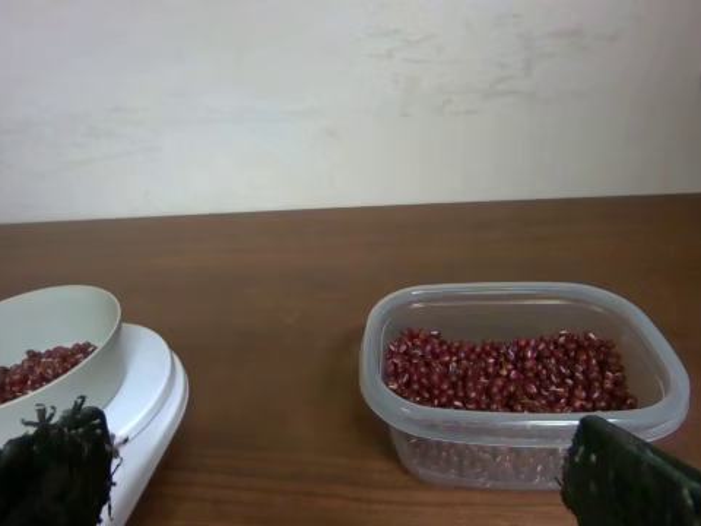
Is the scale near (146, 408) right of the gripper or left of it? left
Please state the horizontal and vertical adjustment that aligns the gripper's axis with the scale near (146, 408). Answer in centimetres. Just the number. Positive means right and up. [-12.4, -13.2]
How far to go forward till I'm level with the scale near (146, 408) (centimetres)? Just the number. 15.6
